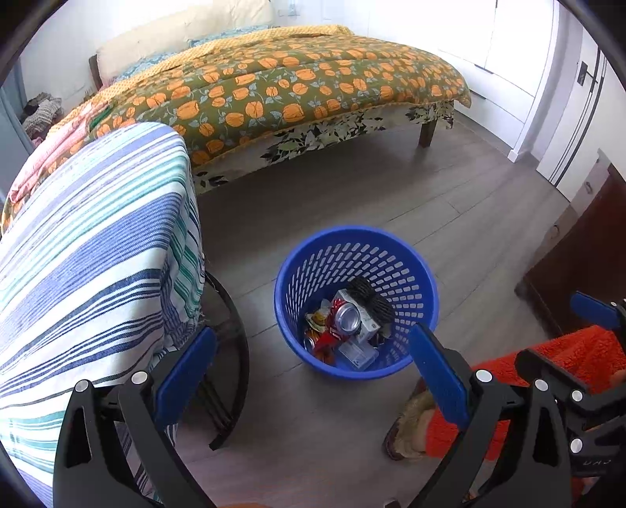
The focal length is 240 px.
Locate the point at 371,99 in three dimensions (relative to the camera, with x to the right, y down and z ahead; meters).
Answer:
(0.162, -0.445, 0.531)

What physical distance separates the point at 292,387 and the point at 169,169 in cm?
50.0

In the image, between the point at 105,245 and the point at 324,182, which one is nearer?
the point at 105,245

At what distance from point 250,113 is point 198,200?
19.39 inches

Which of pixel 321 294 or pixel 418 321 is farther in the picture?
pixel 321 294

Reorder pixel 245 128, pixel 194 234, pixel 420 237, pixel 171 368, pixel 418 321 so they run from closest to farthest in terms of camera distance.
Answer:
1. pixel 171 368
2. pixel 194 234
3. pixel 418 321
4. pixel 245 128
5. pixel 420 237

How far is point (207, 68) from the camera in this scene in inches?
17.65

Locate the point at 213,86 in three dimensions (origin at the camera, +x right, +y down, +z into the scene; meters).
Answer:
(-0.226, -0.405, 0.409)

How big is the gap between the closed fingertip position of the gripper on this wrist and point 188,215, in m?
0.22

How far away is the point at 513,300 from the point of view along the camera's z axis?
584mm

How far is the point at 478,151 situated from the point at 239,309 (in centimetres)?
151.4

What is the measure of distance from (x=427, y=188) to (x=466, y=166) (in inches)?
15.77

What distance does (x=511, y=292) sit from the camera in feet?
1.97

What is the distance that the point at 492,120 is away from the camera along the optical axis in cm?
105.6

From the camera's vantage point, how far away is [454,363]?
74 mm

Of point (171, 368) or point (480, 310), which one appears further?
point (480, 310)

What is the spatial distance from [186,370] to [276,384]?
49.2 centimetres

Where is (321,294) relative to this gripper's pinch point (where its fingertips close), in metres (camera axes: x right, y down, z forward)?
(0.022, 0.039, 0.419)

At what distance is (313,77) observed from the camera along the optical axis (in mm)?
471

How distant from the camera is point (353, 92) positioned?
50.3 centimetres

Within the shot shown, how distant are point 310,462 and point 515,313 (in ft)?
2.44

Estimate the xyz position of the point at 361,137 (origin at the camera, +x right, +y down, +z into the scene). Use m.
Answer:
(0.245, -0.611, 1.048)

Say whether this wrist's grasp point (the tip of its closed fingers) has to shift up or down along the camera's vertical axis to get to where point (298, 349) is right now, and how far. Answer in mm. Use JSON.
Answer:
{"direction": "down", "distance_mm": 80}

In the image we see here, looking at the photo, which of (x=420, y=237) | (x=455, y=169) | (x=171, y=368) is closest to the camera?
(x=171, y=368)

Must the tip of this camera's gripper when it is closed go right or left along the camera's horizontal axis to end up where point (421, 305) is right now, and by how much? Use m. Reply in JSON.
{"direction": "right", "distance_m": 0.188}

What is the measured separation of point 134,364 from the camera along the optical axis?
106 mm

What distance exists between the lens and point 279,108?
1.501 feet
